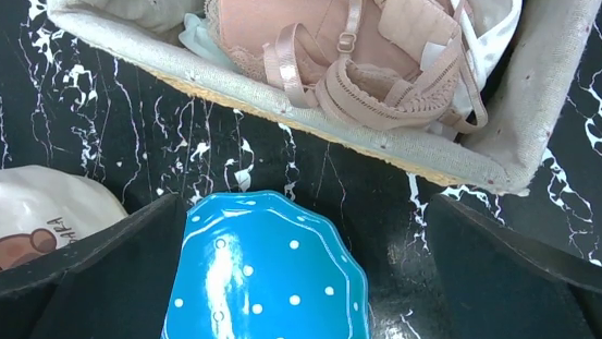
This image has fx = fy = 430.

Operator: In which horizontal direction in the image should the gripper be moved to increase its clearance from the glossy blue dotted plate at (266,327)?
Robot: right
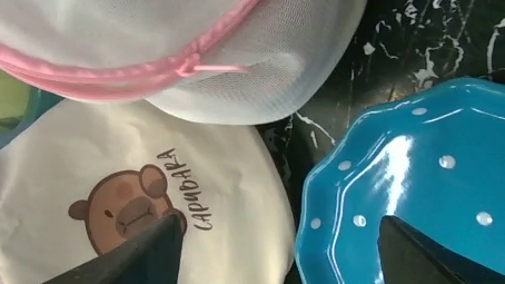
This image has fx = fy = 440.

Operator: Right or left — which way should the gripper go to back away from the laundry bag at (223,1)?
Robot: right
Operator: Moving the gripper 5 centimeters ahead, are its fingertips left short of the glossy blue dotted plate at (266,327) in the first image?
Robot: nope
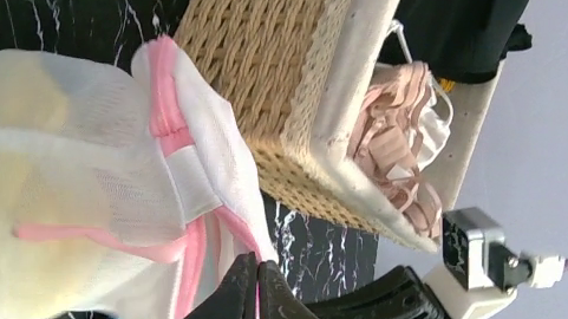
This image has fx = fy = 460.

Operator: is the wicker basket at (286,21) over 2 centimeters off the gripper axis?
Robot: yep
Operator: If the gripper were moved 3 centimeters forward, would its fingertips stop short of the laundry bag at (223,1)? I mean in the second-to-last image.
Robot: yep
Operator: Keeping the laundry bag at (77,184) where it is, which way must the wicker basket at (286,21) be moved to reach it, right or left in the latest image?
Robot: left
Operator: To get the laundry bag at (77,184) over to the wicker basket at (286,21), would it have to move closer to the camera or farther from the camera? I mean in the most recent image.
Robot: farther
